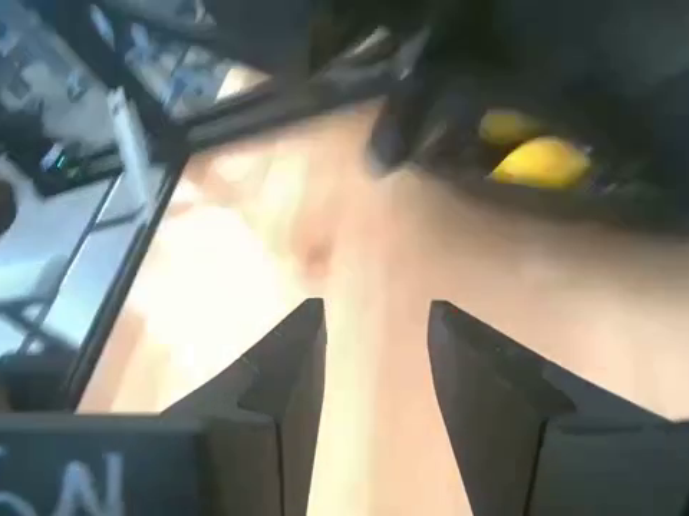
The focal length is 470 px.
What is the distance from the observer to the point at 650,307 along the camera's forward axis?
257 millimetres

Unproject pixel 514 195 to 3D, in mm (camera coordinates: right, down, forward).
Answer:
(108, -40, 300)

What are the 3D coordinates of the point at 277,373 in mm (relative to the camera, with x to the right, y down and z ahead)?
(-10, 18, 70)

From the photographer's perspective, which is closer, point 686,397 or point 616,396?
point 616,396

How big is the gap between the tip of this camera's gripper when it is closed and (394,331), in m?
0.21

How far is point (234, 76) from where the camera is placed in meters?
0.66

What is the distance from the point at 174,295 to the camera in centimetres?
43.3

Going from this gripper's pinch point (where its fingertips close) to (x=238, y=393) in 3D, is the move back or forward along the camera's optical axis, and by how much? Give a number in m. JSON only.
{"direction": "back", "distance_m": 0.046}

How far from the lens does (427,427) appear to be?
26.5 cm

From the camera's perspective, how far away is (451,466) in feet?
0.81

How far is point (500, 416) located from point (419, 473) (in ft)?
0.67

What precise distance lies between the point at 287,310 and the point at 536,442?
0.31 meters

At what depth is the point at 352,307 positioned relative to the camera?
34.1 cm

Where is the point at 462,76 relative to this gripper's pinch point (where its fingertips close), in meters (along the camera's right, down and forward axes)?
(0.034, -0.082, 0.053)

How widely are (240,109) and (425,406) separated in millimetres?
439

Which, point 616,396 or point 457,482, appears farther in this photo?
point 457,482

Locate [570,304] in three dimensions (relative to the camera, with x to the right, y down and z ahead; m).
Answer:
(0.133, 0.027, 0.276)

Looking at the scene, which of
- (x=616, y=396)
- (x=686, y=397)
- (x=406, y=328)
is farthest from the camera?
(x=406, y=328)

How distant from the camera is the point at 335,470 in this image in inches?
10.66

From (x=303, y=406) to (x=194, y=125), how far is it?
563 millimetres

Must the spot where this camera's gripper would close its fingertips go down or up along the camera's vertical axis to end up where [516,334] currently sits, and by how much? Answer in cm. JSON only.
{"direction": "down", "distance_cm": 2.7}

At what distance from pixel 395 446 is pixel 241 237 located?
0.25 meters

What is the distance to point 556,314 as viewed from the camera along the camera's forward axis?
275 mm

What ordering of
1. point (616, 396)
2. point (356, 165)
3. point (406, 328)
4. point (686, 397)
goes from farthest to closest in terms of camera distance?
point (356, 165) → point (406, 328) → point (686, 397) → point (616, 396)

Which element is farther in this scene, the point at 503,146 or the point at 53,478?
the point at 503,146

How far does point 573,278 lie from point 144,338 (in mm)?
350

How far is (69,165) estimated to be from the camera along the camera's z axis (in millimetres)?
657
